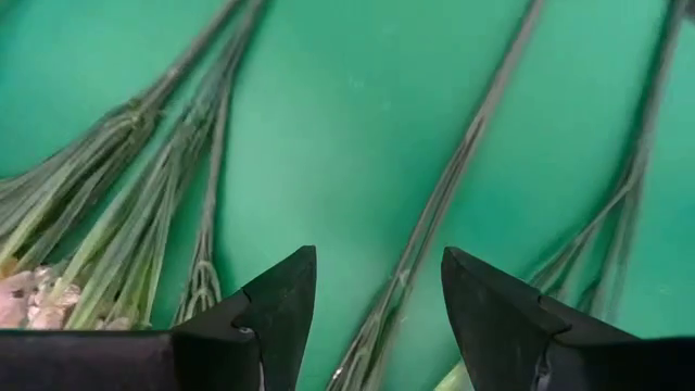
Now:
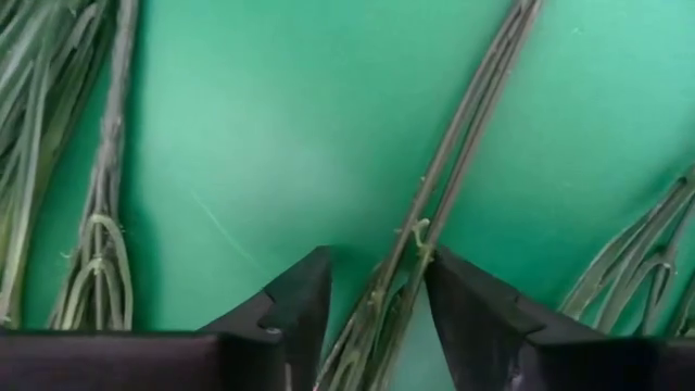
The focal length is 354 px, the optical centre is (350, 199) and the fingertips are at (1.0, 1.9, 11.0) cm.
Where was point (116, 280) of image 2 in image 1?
[213, 304]
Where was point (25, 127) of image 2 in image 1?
[162, 204]
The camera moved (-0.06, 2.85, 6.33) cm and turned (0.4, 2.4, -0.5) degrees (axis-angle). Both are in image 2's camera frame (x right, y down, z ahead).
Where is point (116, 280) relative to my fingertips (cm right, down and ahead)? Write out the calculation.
Match in image 1: (213, 304)
Lens distortion: small
Without the rotation = (213, 304) rotated by (-0.4, -2.4, 0.5) degrees = (194, 307)
Disparity in x = 194 - 116 = 78 px
Pixels from centre = 194 - 350 = -156 px
Depth = (focal length * move right - pixels from centre * move ahead) / disparity = (354 * (-0.06) - (-156) * 6.33) / 78 = (-21.24 - (-987.48)) / 78 = 966.24 / 78 = 12.4 cm
Right of the camera = (x - centre x) * depth / focal length = (116 - 350) * 12.4 / 354 = -8.2 cm
Down from the camera = (y - centre y) * depth / focal length = (280 - 199) * 12.4 / 354 = 2.8 cm
Offset = (right, down, depth) - fingertips = (-8.2, 2.8, 12.4) - (1.0, 1.9, 11.0) = (-9.2, 0.9, 1.4) cm
Between the fingers? no
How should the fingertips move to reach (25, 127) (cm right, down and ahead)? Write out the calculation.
Match in image 1: (162, 204)
Lens distortion: small
Without the rotation = (162, 204) rotated by (-0.4, -2.4, 0.5) degrees = (142, 205)
Disparity in x = 142 - 25 = 117 px
Pixels from centre = 142 - 350 = -208 px
Depth = (focal length * move right - pixels from centre * move ahead) / disparity = (354 * (-0.06) - (-208) * 6.33) / 117 = (-21.24 - (-1316.64)) / 117 = 1295.4 / 117 = 11.1 cm
Right of the camera = (x - centre x) * depth / focal length = (25 - 350) * 11.1 / 354 = -10.2 cm
Down from the camera = (y - centre y) * depth / focal length = (127 - 199) * 11.1 / 354 = -2.3 cm
Offset = (right, down, depth) - fingertips = (-10.2, -2.3, 11.1) - (1.0, 1.9, 11.0) = (-11.2, -4.2, 0.1) cm
Between the fingers? no
